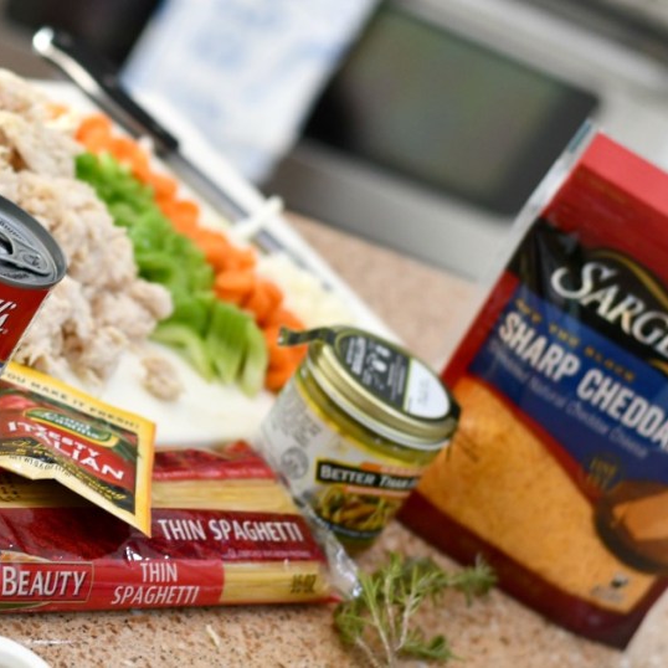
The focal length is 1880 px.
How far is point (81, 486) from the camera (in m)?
0.722
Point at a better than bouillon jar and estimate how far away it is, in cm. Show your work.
Position in the image: (356, 428)
Endpoints: (347, 546), (365, 332)
Size in pixels = √((365 - 347)² + (546 - 332)²) = 215 px
Actual size ≈ 9.4 cm
Distance = focal length × actual size / size in pixels = 1880 × 9.4 / 215 = 82.2 cm
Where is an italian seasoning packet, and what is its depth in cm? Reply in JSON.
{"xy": [71, 442], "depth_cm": 74.7}
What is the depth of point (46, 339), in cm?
82.1
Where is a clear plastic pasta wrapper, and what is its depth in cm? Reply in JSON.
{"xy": [32, 528], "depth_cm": 70.9}
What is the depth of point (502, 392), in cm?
88.4
